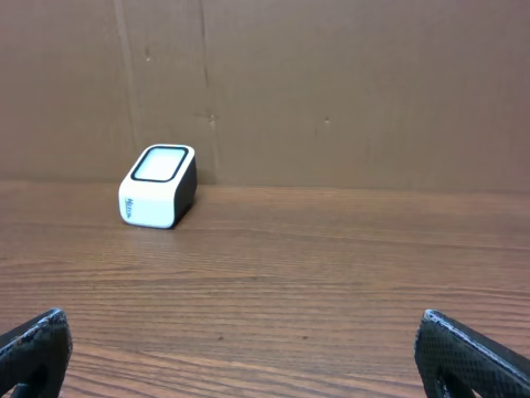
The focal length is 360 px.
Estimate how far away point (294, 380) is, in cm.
28.9
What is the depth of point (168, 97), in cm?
61.9
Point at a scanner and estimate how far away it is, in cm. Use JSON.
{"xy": [157, 187], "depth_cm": 50.7}
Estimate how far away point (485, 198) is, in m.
0.56
